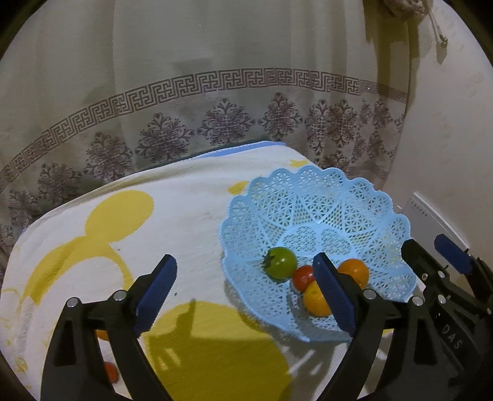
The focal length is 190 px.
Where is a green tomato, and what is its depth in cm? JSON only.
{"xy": [279, 263], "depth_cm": 17.5}
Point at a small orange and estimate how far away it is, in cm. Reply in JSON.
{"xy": [314, 299], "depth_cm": 13.7}
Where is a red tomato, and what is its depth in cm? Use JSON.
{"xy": [302, 279], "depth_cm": 16.5}
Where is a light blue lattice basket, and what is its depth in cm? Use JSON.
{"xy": [312, 210], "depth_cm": 25.0}
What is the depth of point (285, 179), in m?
0.25
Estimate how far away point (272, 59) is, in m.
0.36
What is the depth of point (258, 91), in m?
0.41
